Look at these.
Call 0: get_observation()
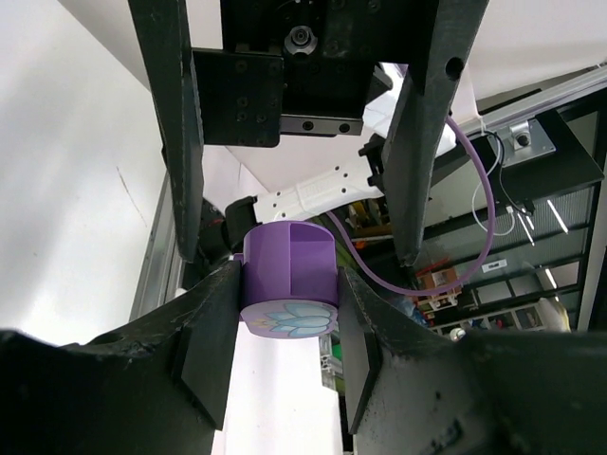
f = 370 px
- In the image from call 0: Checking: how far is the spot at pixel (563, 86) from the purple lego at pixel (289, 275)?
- 898 mm.
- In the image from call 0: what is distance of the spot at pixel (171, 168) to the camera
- 141 mm.
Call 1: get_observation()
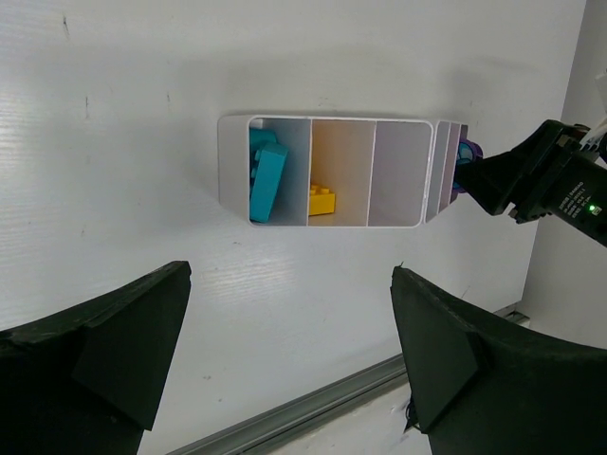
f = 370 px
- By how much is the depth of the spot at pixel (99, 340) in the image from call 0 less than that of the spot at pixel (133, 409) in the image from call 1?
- 30 mm.
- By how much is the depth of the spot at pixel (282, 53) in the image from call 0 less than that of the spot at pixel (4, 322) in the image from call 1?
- 123 mm.
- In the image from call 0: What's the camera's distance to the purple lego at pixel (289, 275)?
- 136 mm.
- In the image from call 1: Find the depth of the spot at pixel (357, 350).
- 556 mm.
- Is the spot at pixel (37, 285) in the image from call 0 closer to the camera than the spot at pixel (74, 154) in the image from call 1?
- No.
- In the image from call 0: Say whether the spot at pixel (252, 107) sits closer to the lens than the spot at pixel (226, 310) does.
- No.
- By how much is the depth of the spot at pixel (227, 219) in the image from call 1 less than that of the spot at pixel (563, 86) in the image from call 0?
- 386 mm.
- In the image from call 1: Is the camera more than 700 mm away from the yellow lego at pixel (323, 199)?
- No.
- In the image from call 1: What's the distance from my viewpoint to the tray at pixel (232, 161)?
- 332 mm.
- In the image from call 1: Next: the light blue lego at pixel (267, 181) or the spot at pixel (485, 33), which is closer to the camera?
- The light blue lego at pixel (267, 181).
